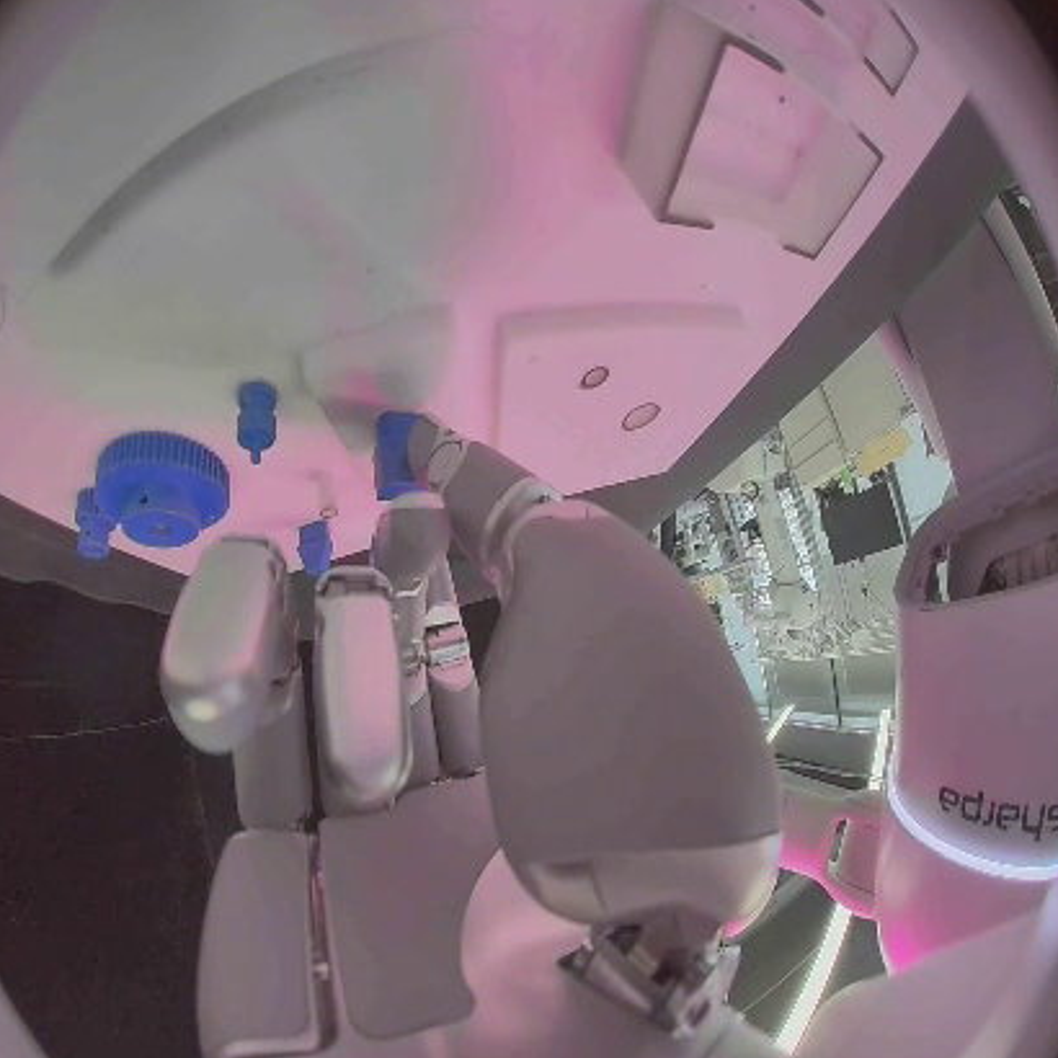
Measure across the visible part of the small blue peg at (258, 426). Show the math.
Real size ~ 2.4 cm
Edge pixels: (258, 380), (258, 463)
Size in pixels = 463 - 380 = 83 px
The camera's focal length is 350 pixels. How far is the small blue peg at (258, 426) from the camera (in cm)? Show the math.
Depth = focal length * real size / size in pixels = 350 * 2.4 / 83 = 10.1 cm
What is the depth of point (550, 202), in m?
0.07
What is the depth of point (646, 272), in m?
0.10
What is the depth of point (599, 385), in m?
0.14
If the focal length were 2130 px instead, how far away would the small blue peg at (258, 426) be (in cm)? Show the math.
Depth = focal length * real size / size in pixels = 2130 * 2.4 / 83 = 61.6 cm
